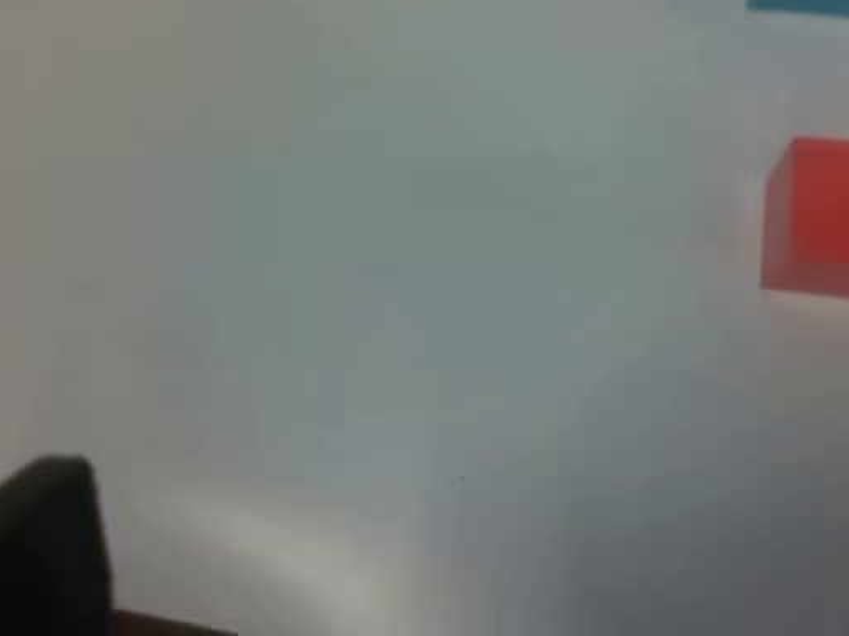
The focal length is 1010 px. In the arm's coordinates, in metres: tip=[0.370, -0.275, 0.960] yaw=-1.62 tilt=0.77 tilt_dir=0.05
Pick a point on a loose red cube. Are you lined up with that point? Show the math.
Loose red cube: pixel (848, 215)
Spot straight below the gripper: (506, 574)
Error right in the image ≈ 0.105 m
Error up in the image ≈ 0.099 m
Image right, in the arm's axes = (cos(yaw), sin(yaw)) = (cos(-1.62), sin(-1.62)) = (-0.049, -0.999)
Image up, in the arm's axes = (-sin(yaw), cos(yaw)) = (0.999, -0.049)
Move = error right × image right + error up × image up = 0.105 × (-0.049, -0.999) + 0.099 × (0.999, -0.049) = (0.094, -0.110) m
Target = tip + move = (0.370, -0.275) + (0.094, -0.110) = (0.464, -0.385) m
Distance to move = √(0.094² + (-0.110)²) = 0.145 m
Lined up (within 0.02 m)? 0.145 ≥ 0.02, so no
